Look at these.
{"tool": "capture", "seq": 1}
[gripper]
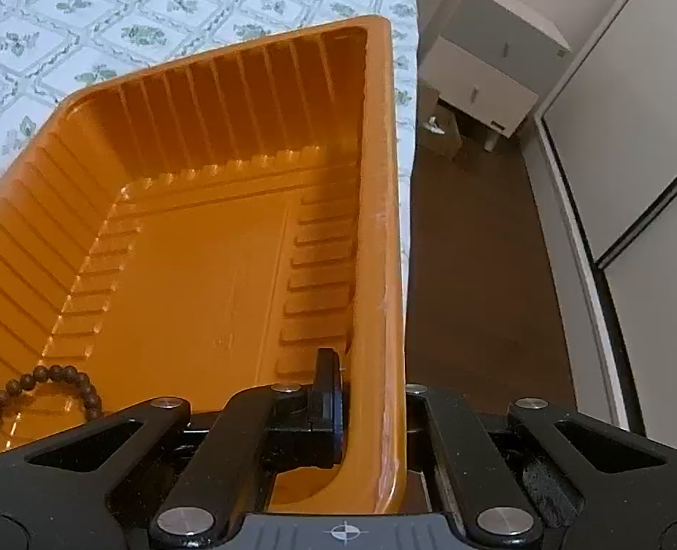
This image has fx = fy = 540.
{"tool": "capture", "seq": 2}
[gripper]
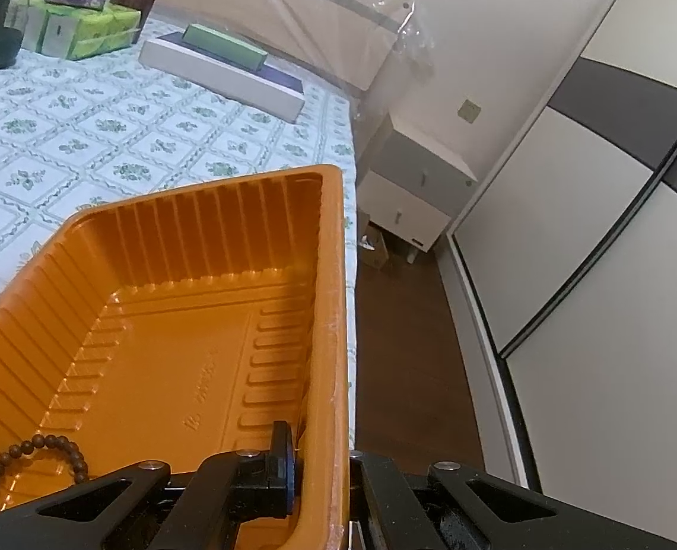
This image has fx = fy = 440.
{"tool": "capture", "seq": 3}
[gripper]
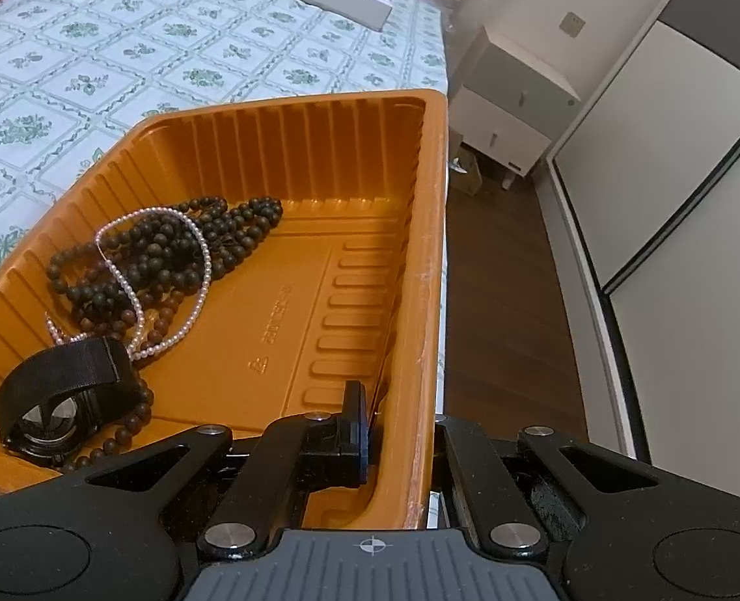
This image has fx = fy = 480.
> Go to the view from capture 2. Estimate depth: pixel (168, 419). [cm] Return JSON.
{"value_cm": 18.6}
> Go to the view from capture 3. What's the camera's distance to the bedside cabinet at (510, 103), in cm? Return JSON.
{"value_cm": 154.8}
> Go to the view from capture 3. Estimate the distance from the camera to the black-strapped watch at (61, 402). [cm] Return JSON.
{"value_cm": 16.4}
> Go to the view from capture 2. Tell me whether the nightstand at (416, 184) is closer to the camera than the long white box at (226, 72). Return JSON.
{"value": false}
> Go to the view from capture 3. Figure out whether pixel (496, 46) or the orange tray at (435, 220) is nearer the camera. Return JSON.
{"value": "orange tray at (435, 220)"}
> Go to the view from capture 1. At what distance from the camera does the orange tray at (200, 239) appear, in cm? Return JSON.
{"value_cm": 25.3}
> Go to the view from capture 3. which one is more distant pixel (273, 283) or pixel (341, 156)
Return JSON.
{"value": "pixel (341, 156)"}
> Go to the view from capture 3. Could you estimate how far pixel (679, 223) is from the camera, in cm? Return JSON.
{"value_cm": 112.8}
